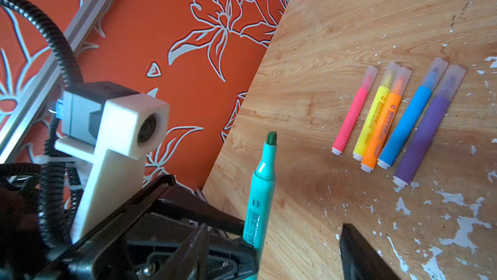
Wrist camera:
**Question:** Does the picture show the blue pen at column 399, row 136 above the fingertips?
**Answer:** yes

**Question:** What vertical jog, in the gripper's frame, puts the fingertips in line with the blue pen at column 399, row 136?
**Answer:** 1.3 inches down

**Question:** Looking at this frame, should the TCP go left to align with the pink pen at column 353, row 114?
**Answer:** no

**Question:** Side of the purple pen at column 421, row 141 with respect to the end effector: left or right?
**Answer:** right

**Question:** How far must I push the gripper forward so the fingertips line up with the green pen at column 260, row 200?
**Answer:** 1.2 inches

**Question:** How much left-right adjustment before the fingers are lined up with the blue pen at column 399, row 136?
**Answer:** 5.7 inches to the right

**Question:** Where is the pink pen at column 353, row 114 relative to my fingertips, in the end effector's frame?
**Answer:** 4.6 inches to the right; 1.6 inches down; 8.0 inches forward

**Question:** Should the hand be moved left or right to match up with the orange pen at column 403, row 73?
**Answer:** right

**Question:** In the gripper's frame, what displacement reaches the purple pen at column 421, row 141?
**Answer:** 6.1 inches to the right; 1.1 inches down; 4.6 inches forward

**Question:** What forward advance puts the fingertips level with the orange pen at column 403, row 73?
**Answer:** 7.6 inches

